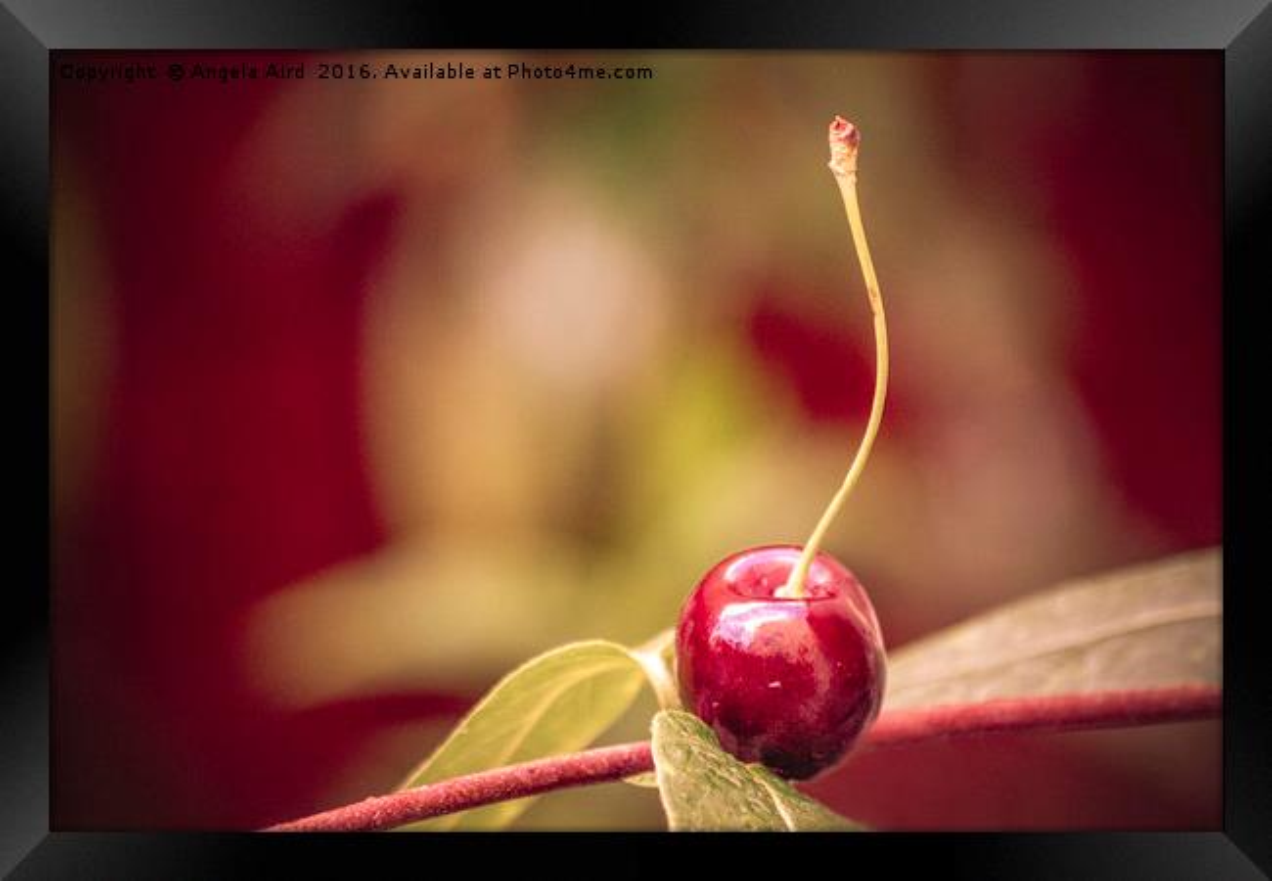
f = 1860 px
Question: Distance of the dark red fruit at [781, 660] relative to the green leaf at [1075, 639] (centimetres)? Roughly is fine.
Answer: 5 centimetres.

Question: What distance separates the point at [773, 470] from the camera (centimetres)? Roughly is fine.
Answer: 22 centimetres.

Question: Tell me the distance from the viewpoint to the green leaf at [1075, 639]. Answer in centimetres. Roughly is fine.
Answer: 21 centimetres.

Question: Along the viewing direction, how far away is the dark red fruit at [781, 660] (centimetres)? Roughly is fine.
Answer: 17 centimetres.

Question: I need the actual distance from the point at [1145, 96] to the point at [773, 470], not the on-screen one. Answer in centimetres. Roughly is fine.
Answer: 6 centimetres.

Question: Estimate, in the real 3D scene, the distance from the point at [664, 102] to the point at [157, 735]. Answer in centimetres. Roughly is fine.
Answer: 10 centimetres.

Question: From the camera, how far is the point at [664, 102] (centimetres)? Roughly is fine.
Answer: 23 centimetres.

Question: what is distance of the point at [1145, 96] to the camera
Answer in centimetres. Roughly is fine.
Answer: 23 centimetres.

